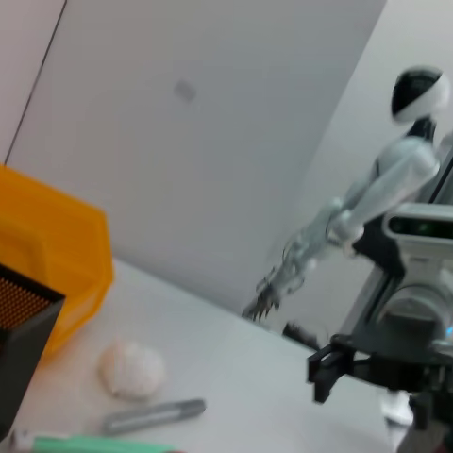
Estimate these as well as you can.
> To approach the pen holder at <5, 334>, should a gripper at the image's centre head right or left in the picture?
left
> Of the two upright gridlines in a rule-of-thirds overlay, which one, left or right, is more distant from the pen holder at <5, 334>?
right
